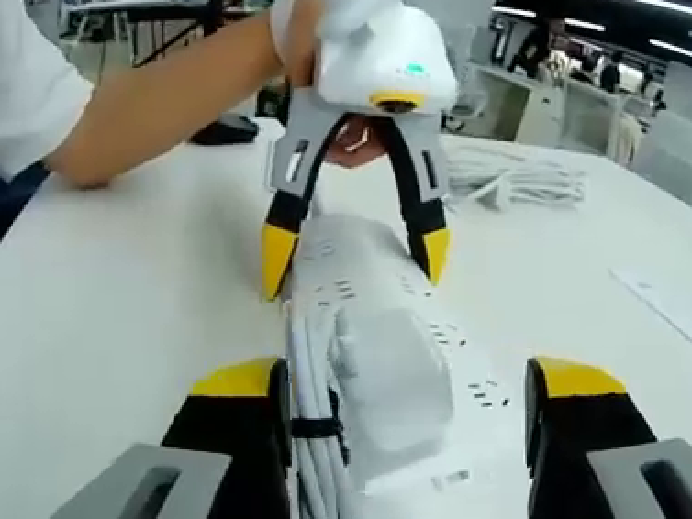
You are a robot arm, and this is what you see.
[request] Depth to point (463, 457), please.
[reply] 16.2 cm
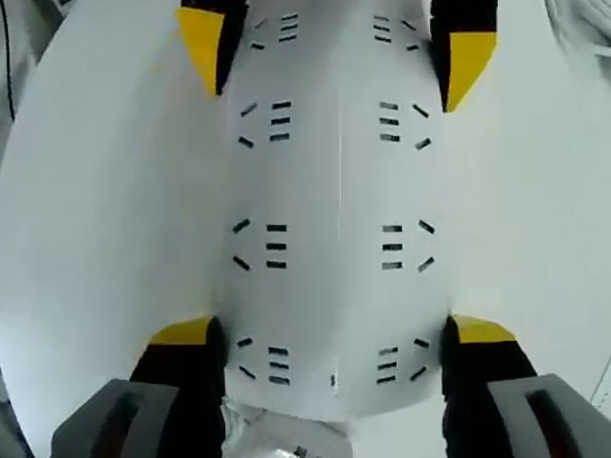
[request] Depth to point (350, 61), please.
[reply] 9.5 cm
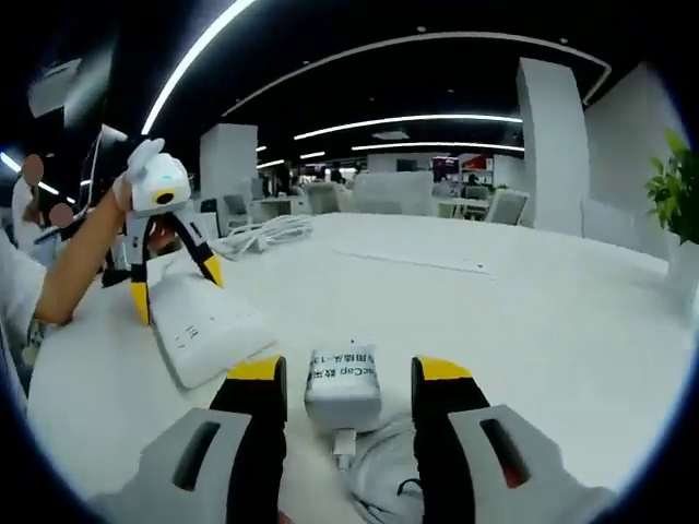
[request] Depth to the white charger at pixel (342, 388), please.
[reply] 8.8 cm
